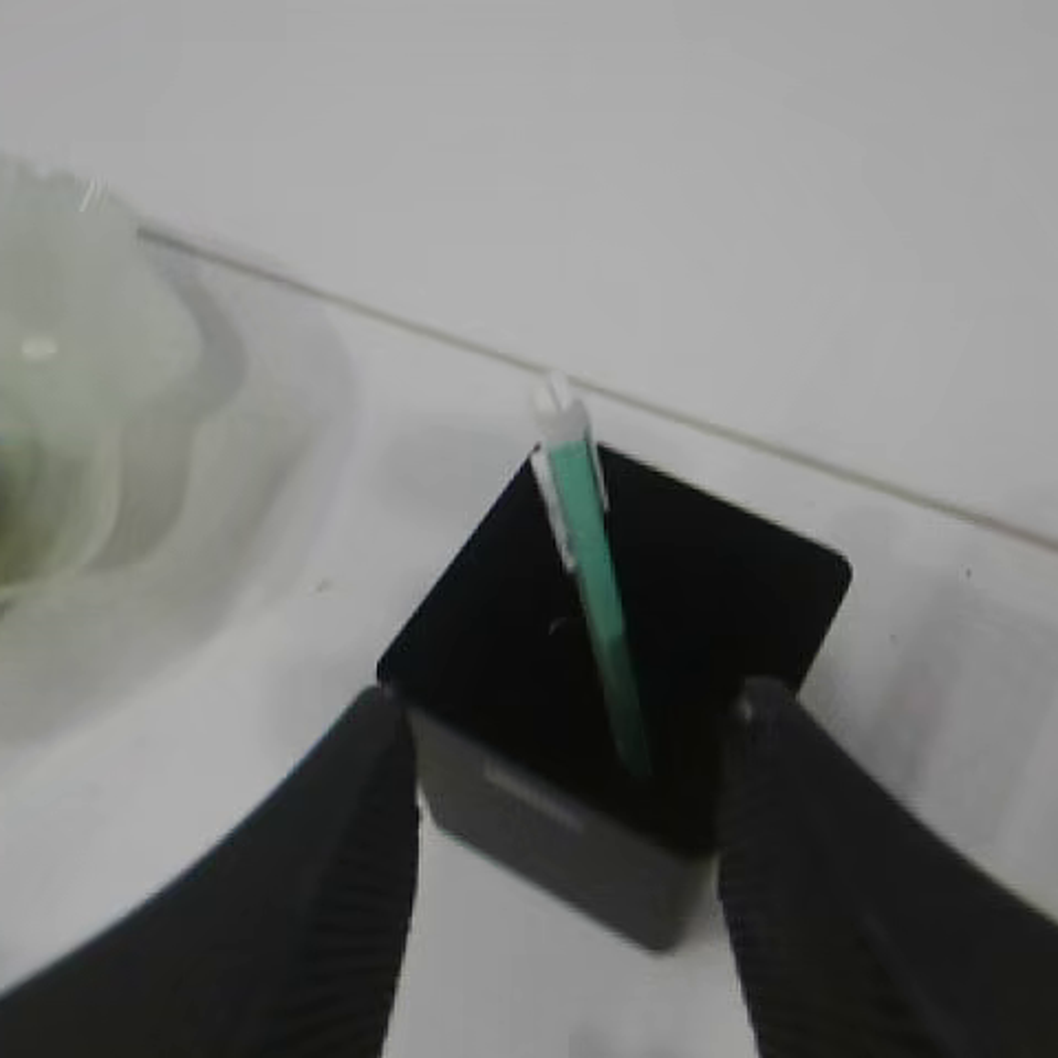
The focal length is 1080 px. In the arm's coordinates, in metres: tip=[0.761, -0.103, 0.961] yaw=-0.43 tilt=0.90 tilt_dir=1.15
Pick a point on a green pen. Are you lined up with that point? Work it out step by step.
Green pen: at (565, 461)
Spot straight below the gripper: (566, 871)
Gap right in the picture ≈ 0.001 m
Gap up in the picture ≈ 0.077 m
Picture right, in the arm's axes = (cos(yaw), sin(yaw)) = (cos(-0.43), sin(-0.43)) = (0.909, -0.417)
Picture up, in the arm's axes = (-sin(yaw), cos(yaw)) = (0.417, 0.909)
Move = gap right * picture right + gap up * picture up = 0.001 * (0.909, -0.417) + 0.077 * (0.417, 0.909) = (0.033, 0.070) m
Target = tip + move = (0.761, -0.103) + (0.033, 0.070) = (0.794, -0.033) m
Distance to move = sqrt(0.033^2 + 0.070^2) = 0.077 m
Lined up (within 0.02 m)? 0.077 >= 0.02, so no
